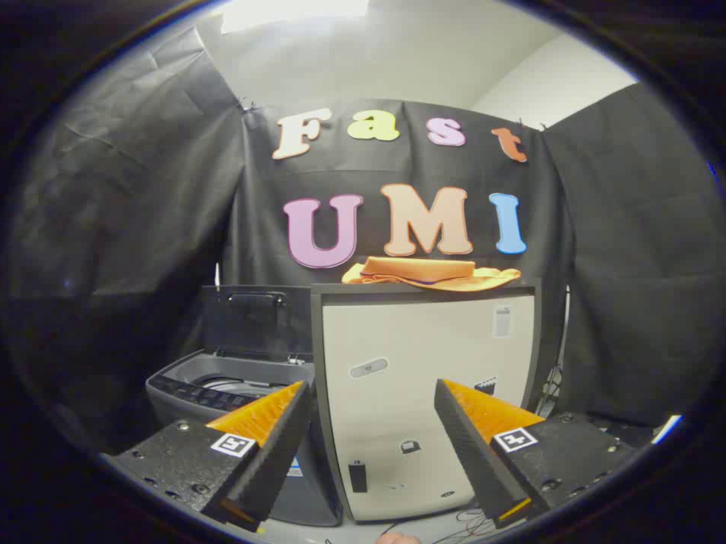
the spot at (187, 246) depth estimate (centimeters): 60.3
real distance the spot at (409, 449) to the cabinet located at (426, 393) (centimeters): 13.9
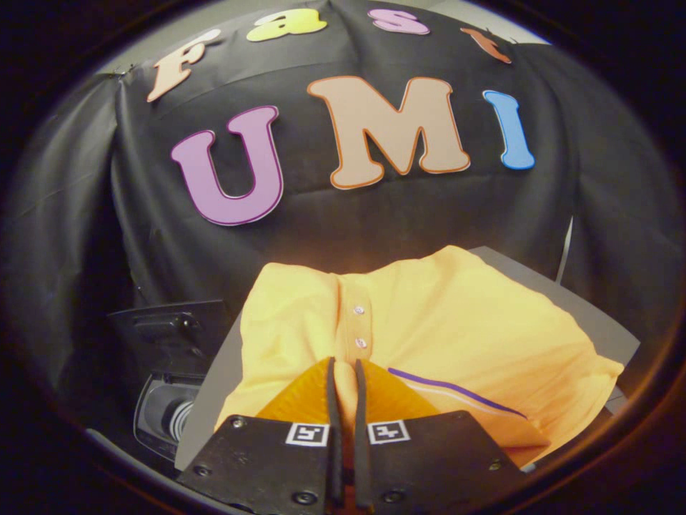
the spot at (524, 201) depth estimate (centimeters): 50.5
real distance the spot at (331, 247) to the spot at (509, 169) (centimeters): 54.0
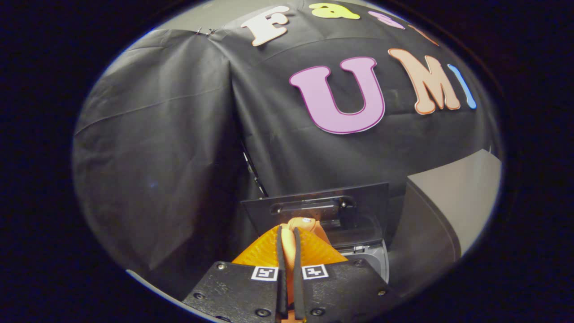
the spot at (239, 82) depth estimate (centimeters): 44.0
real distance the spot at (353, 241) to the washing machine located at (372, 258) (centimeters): 8.3
